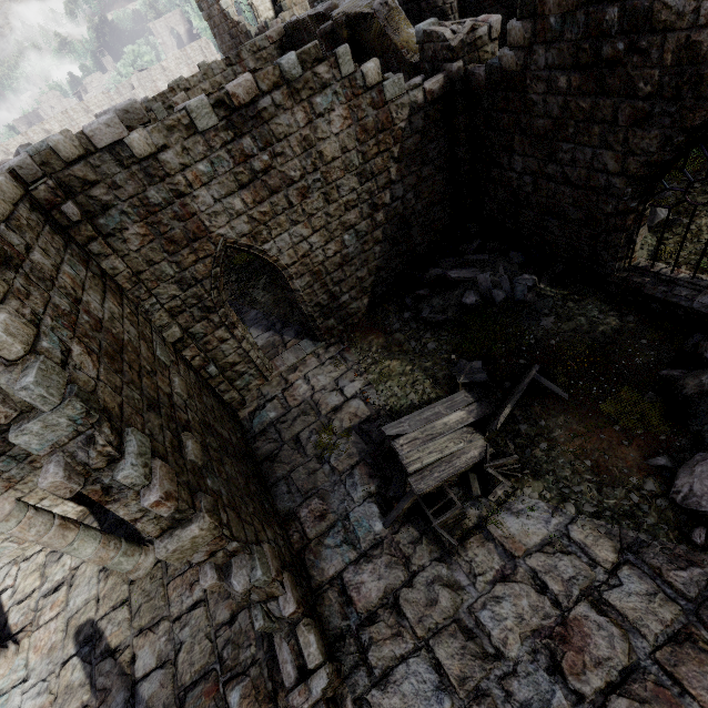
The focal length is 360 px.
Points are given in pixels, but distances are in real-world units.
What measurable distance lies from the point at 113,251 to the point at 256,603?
6.94 meters

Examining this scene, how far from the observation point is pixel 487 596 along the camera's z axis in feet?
18.6

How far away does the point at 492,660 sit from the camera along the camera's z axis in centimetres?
517

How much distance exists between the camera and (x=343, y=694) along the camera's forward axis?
548 cm

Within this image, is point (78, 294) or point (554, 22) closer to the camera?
point (78, 294)

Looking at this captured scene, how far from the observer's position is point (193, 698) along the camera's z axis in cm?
612

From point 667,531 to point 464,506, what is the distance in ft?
9.84

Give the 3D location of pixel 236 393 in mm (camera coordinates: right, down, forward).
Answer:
(-3281, 1109, 9970)

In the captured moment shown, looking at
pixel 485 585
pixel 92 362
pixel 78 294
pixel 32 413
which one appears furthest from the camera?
pixel 485 585

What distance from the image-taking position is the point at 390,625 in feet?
19.2

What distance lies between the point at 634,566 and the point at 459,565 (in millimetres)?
2537

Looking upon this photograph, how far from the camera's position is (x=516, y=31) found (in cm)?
666

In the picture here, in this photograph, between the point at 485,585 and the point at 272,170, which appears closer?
the point at 485,585

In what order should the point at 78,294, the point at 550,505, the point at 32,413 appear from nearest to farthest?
the point at 32,413 → the point at 78,294 → the point at 550,505

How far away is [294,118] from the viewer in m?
7.47

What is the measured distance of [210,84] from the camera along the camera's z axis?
45.6 ft

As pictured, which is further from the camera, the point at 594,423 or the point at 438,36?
the point at 438,36

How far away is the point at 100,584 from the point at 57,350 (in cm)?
715

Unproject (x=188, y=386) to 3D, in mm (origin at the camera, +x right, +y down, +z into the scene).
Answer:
(-3564, 707, 7638)

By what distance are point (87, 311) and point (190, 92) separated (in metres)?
12.9

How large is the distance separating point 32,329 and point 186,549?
329 cm

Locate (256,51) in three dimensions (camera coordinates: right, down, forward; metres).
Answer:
(-3.82, -11.90, 13.99)

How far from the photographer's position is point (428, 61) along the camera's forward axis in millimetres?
8587
